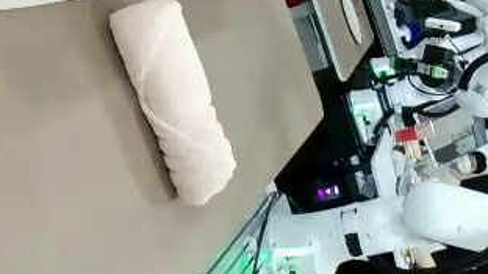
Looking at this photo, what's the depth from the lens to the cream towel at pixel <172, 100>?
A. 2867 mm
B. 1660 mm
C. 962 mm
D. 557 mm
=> D.
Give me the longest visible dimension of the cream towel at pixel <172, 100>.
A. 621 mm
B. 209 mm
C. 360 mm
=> B.
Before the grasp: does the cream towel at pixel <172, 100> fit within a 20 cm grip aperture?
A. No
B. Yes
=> B.
